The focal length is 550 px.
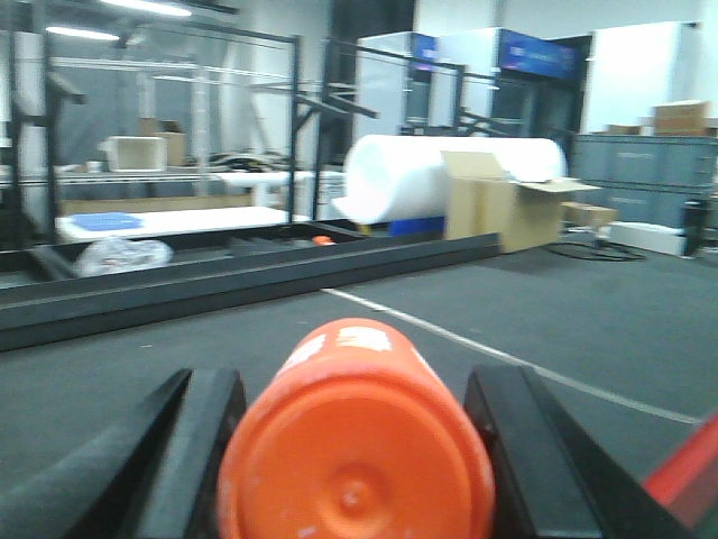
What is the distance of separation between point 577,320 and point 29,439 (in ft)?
3.673

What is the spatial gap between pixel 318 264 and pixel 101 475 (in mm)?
1293

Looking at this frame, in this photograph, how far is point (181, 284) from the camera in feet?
3.583

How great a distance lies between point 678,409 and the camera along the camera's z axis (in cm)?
83.9

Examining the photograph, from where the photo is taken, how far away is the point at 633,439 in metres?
0.767

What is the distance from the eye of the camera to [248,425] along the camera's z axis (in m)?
0.093

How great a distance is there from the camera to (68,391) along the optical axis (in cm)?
81.2

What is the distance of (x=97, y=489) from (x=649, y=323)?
1.430 m

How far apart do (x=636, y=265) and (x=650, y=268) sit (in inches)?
2.21

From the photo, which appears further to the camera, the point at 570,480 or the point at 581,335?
the point at 581,335

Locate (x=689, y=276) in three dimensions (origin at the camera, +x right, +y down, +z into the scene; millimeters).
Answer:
(1063, 99, 1729)

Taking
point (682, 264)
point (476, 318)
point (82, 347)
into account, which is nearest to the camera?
point (82, 347)

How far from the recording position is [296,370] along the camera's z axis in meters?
0.096

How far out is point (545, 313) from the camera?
1.355 metres

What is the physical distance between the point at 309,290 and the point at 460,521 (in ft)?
4.360

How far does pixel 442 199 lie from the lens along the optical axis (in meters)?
2.002

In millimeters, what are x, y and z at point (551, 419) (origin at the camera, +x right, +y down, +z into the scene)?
(35, 30, 95)

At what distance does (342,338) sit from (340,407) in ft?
0.090

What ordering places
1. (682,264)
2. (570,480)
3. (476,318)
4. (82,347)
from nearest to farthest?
(570,480) → (82,347) → (476,318) → (682,264)

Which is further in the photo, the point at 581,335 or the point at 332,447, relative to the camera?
the point at 581,335

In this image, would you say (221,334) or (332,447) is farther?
(221,334)

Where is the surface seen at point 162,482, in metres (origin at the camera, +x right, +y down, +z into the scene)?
(-0.027, 0.035, 0.083)

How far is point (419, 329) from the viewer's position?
119.7 centimetres
